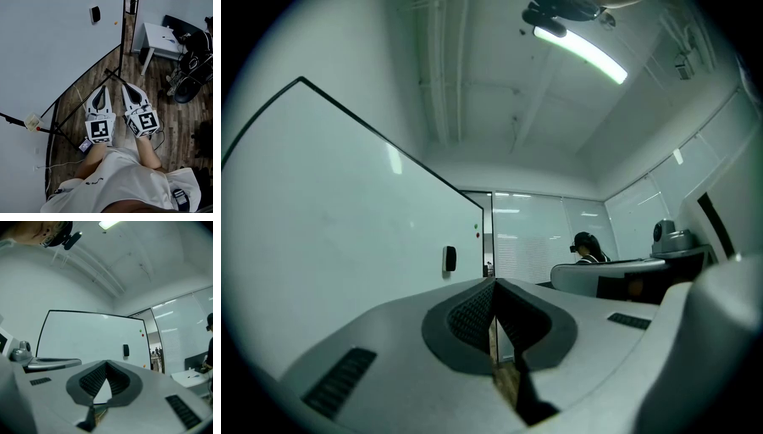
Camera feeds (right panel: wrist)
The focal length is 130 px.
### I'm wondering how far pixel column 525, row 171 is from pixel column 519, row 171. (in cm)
11 centimeters

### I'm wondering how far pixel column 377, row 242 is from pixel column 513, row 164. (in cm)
228 centimeters

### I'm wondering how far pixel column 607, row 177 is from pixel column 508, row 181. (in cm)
235 centimeters

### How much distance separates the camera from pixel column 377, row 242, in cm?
30 centimeters

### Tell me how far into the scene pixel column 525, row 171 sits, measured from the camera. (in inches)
87 inches

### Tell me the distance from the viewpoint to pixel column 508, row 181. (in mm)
2069 millimeters

